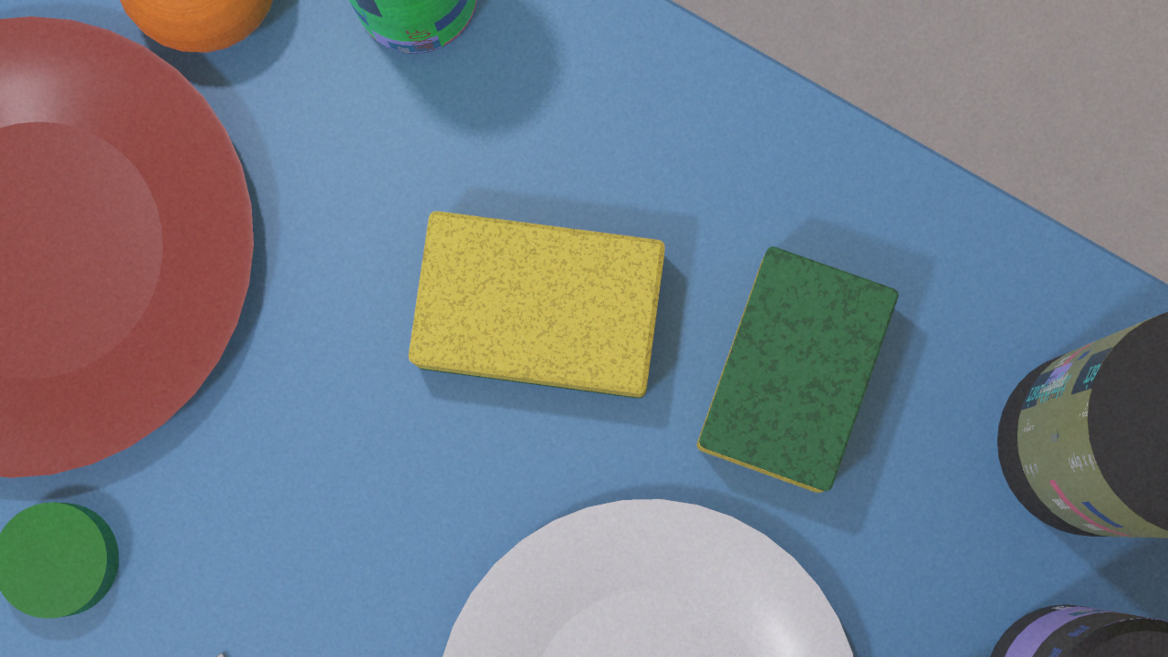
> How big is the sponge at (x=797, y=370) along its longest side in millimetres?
87 mm
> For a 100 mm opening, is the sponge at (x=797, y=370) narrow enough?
yes
